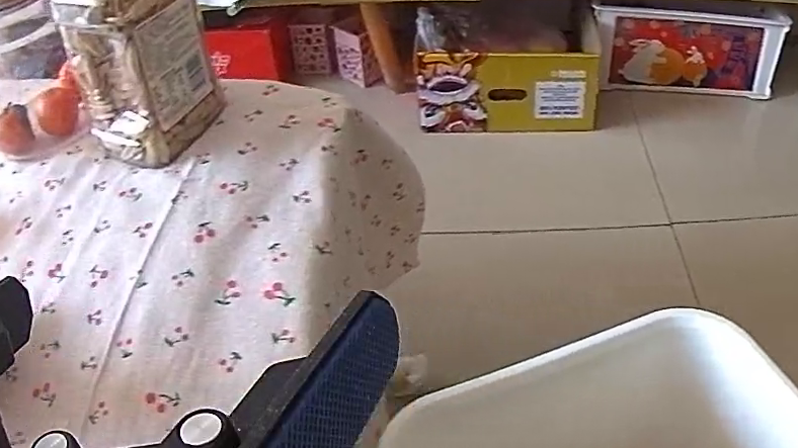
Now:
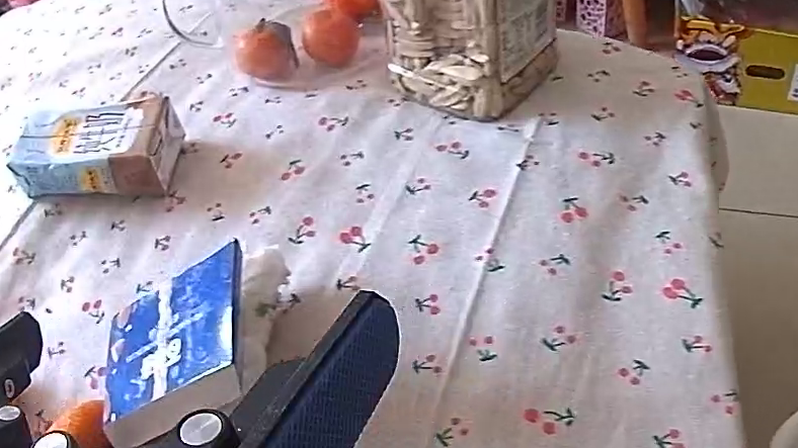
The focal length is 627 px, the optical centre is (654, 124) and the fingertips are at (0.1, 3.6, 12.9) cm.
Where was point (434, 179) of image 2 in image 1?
[113, 219]
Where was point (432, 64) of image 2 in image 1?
[115, 123]
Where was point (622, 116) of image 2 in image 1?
[263, 148]
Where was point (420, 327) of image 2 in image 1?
[88, 335]
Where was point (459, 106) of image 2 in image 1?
[138, 157]
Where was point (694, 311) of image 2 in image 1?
[286, 309]
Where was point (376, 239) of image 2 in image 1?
[69, 271]
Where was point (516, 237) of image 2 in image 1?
[159, 258]
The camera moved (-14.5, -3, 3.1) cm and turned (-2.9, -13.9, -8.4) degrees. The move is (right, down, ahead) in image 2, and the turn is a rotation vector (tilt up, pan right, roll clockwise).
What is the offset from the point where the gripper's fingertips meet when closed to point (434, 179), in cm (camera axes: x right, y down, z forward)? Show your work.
In image 1: (113, 219)
Lens distortion: too large to triangulate
Estimated depth ≈ 31.4 cm
Right of the camera ≈ -11.5 cm
Down from the camera ≈ 2.9 cm
From the fingertips = (right, down, depth) − fingertips = (-11.5, 2.9, 31.4) − (0.1, 3.6, 12.9) = (-11.6, -0.7, 18.5) cm
Is that point where the fingertips would close? no
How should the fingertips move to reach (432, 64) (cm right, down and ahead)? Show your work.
In image 1: (115, 123)
Lens distortion: too large to triangulate
Estimated depth ≈ 34.6 cm
Right of the camera ≈ -12.8 cm
Down from the camera ≈ -3.5 cm
From the fingertips = (right, down, depth) − fingertips = (-12.8, -3.5, 34.6) − (0.1, 3.6, 12.9) = (-12.9, -7.1, 21.7) cm
Is that point where the fingertips would close? no
